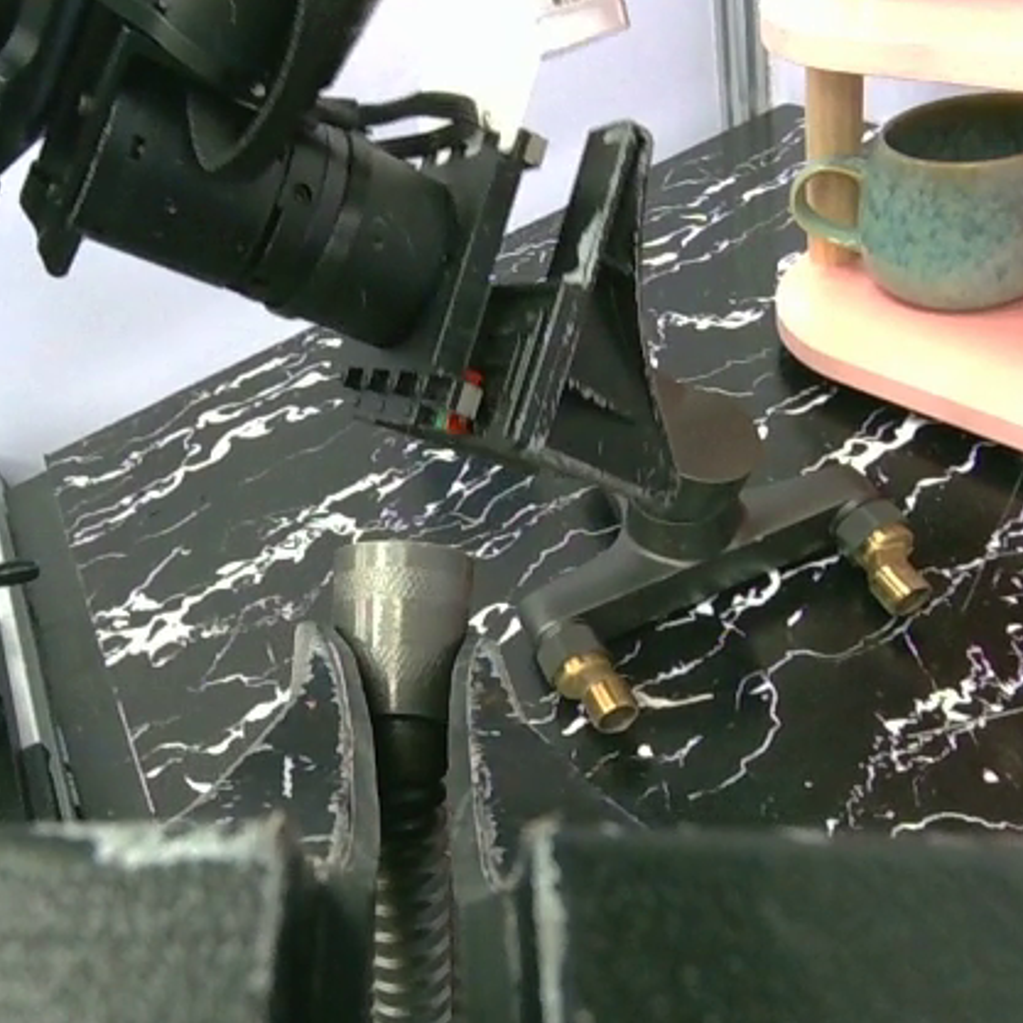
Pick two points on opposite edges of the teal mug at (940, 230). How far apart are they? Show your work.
Physical size: about 11.6 cm
Endpoints: (940, 99), (940, 310)
Apparent size = 310 - 99 = 211 px
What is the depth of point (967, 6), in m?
0.396
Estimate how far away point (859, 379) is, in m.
0.509
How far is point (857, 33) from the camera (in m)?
0.408
